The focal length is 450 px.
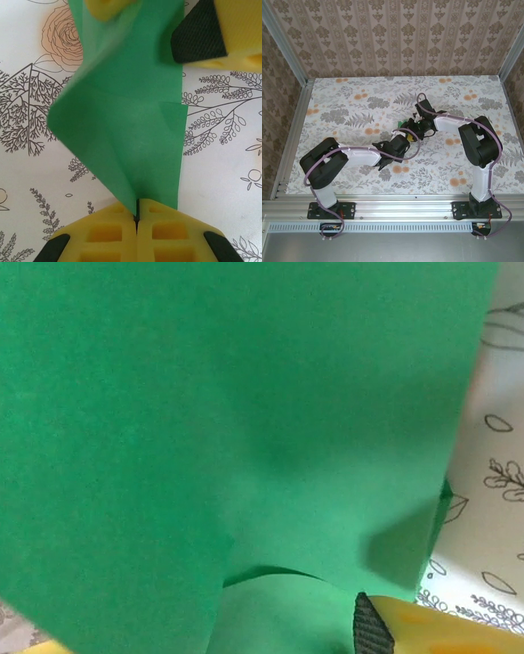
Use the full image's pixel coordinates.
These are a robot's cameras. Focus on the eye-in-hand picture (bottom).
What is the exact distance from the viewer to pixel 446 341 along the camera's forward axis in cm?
7.3

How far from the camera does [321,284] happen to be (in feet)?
0.224

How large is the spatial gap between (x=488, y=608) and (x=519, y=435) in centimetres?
4.4

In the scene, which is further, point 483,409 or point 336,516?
point 336,516

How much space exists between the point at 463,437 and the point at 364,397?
0.78 inches

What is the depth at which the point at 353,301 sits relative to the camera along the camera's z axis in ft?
0.229

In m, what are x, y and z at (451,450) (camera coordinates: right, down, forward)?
(0.036, -0.001, 0.083)

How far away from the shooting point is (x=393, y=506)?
0.309 feet

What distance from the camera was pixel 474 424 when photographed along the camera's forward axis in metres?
0.078

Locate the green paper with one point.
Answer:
(189, 401)

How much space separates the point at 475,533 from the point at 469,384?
3.3 centimetres

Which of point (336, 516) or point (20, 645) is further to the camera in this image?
point (20, 645)

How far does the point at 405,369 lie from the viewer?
77 mm

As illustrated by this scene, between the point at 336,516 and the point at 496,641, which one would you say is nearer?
the point at 496,641

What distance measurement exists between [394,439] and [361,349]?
0.79 inches

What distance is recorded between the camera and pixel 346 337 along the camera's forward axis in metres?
0.074

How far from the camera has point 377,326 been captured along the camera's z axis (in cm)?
7.3

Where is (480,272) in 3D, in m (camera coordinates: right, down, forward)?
(0.033, -0.028, 0.066)
